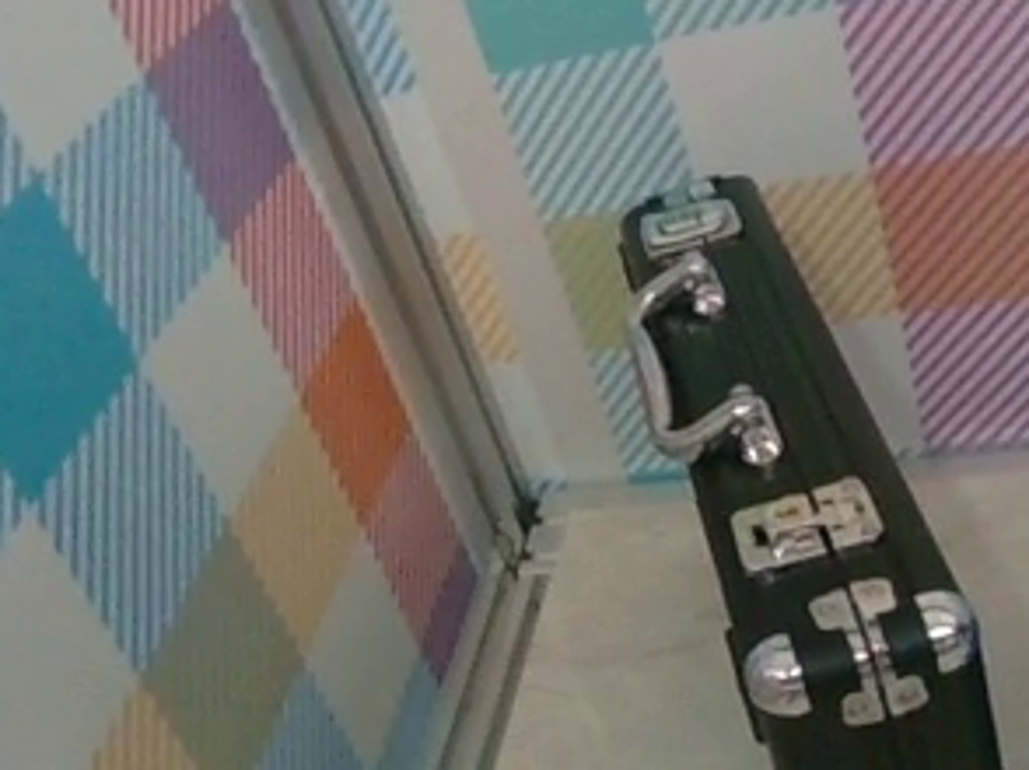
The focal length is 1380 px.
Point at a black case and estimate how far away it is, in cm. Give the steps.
Position in the image: (859, 666)
Opposite edges: (728, 653), (954, 579)
Size in the image = sqrt((954 - 728)**2 + (653 - 579)**2) = 238 px
Physical size ~ 6.6 cm
Distance from the camera = focal length * physical size / size in the image = 1380 * 6.6 / 238 = 38.3 cm
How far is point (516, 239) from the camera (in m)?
0.746
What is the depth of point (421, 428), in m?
0.781
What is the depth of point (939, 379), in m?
0.736
